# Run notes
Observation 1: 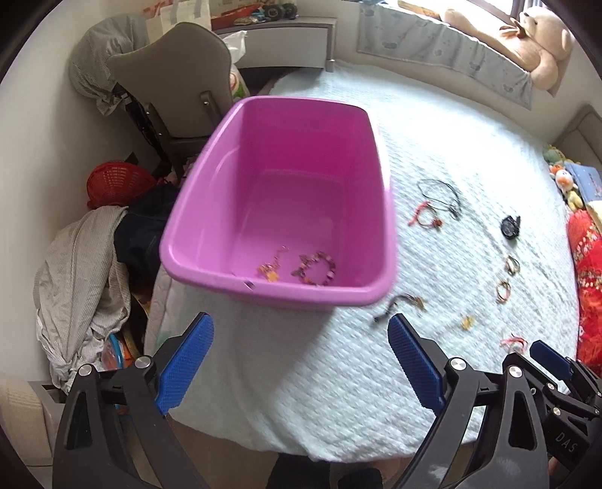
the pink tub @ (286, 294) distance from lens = 200 mm
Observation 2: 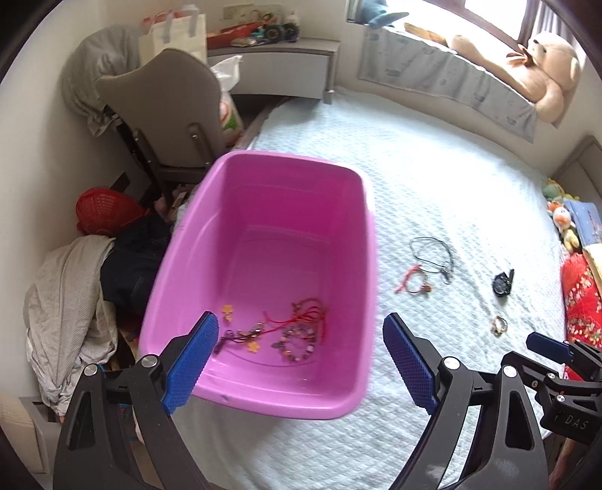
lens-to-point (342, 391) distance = 215 mm
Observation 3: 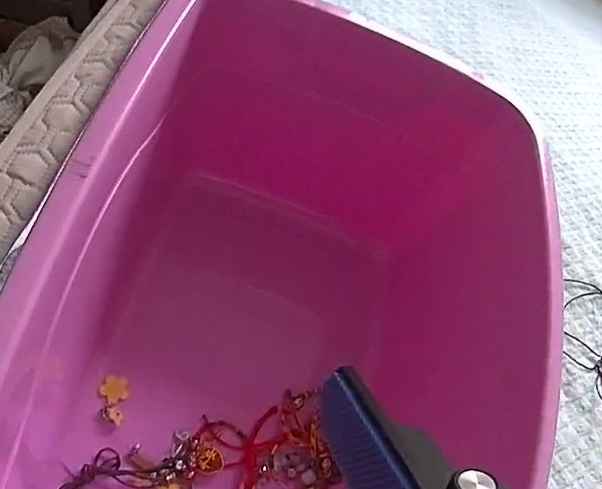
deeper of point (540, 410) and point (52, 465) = point (52, 465)
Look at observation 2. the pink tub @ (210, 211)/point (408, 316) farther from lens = point (408, 316)
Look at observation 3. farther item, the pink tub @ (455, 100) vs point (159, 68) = the pink tub @ (455, 100)
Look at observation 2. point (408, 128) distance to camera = 791 mm
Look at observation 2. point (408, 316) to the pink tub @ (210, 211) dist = 416 mm
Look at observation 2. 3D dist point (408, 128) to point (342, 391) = 973 mm
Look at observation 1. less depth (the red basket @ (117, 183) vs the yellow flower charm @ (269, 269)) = the yellow flower charm
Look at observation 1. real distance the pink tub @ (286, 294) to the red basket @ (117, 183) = 887 mm
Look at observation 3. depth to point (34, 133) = 426 mm
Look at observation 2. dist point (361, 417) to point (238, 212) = 450 mm
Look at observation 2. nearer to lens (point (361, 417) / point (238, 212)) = point (361, 417)
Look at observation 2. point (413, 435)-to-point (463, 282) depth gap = 166 mm
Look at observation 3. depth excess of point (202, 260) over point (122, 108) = 180 mm
